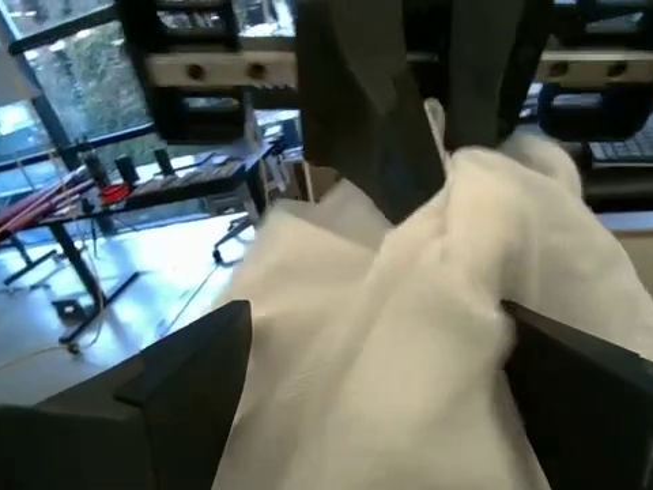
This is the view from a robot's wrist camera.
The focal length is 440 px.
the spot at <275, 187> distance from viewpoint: 2824 millimetres
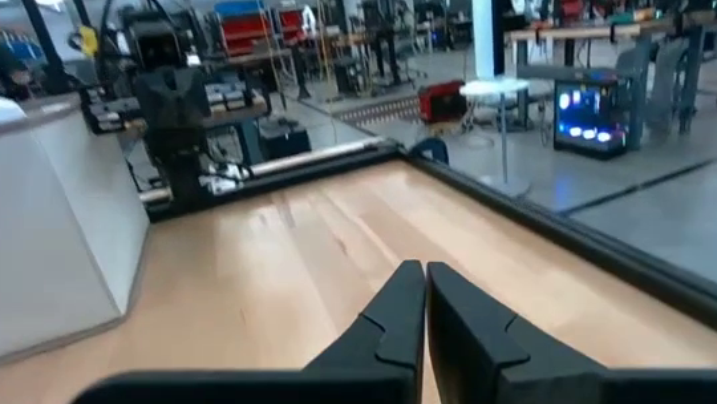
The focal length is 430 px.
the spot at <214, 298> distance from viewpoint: 463 millimetres
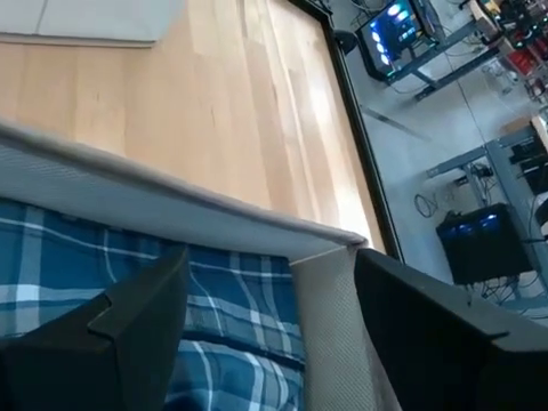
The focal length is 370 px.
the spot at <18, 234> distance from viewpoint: 115 millimetres
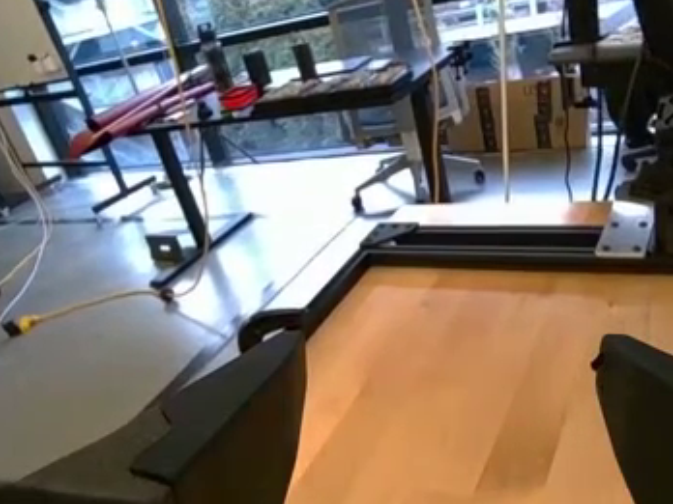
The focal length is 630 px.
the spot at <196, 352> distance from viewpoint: 2582 millimetres
